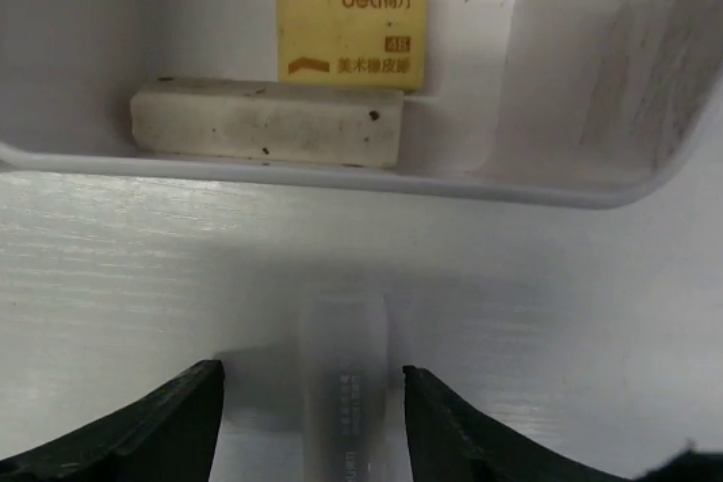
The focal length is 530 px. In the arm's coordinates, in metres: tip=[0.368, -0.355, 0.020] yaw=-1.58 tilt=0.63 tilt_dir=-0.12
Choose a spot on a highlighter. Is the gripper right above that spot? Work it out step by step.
Highlighter: at (345, 461)
Spot straight below the gripper: (310, 375)
Offset right in the picture ≈ 0.009 m
Offset up in the picture ≈ -0.020 m
Picture right, in the arm's axes = (cos(yaw), sin(yaw)) = (cos(-1.58), sin(-1.58)) = (-0.009, -1.000)
Picture up, in the arm's axes = (-sin(yaw), cos(yaw)) = (1.000, -0.009)
Move = offset right × picture right + offset up × picture up = 0.009 × (-0.009, -1.000) + (-0.020) × (1.000, -0.009) = (-0.020, -0.009) m
Goal = tip + move = (0.368, -0.355) + (-0.020, -0.009) = (0.348, -0.364) m
Length of the move = √((-0.020)² + (-0.009)²) = 0.022 m
Lined up (within 0.02 m)? 0.022 ≥ 0.02, so no
